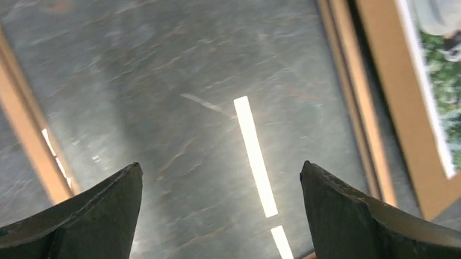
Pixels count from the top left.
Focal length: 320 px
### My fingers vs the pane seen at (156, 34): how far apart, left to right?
0.063 meters to the left.

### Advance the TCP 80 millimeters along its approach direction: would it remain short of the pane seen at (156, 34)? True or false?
True.

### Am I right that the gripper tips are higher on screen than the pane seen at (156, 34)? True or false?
False.

